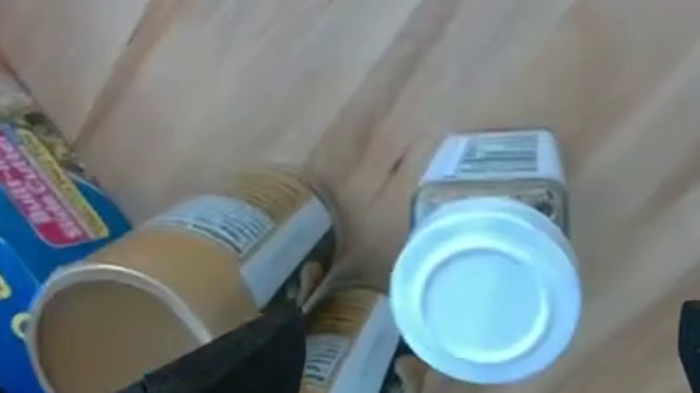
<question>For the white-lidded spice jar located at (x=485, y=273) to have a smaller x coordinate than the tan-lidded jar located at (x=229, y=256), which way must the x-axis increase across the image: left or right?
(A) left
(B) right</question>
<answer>A</answer>
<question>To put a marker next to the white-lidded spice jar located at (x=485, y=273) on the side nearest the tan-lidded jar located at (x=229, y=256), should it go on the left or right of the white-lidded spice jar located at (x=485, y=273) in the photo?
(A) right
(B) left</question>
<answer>B</answer>
